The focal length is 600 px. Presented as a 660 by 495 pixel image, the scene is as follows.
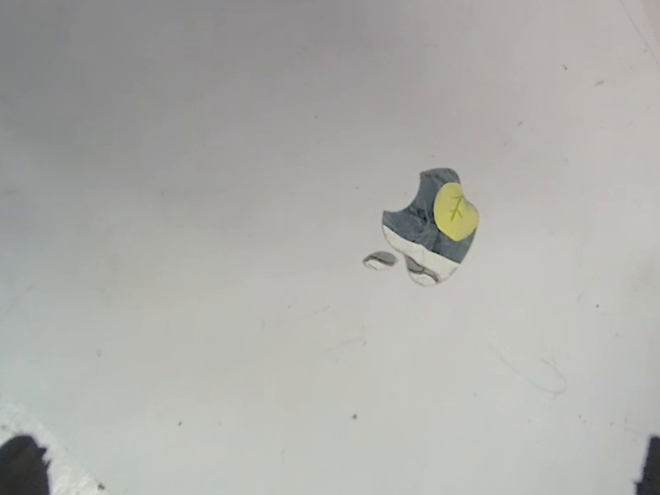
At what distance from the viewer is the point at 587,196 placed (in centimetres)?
21.3

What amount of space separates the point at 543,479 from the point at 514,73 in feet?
0.45

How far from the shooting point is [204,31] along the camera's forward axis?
0.487ft

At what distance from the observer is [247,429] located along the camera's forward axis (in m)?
0.18

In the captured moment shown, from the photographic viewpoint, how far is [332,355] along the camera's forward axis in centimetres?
18.2

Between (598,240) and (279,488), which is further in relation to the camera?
(598,240)

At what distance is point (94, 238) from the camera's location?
0.15 meters

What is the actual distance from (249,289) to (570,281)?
0.387ft

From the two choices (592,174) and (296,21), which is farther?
(592,174)

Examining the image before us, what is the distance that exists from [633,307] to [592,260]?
31mm

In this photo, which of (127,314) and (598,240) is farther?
(598,240)

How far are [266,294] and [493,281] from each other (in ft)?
0.25

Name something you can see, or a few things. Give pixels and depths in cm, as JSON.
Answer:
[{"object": "laptop", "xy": [207, 20], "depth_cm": 14.8}]

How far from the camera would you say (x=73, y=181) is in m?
0.14

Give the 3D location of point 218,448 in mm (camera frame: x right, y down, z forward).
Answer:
(-29, 48, 174)

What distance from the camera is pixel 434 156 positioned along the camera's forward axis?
0.596ft

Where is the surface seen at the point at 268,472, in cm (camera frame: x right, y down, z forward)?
(-1.7, 5.6, 18.2)

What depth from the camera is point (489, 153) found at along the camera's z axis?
19.1cm
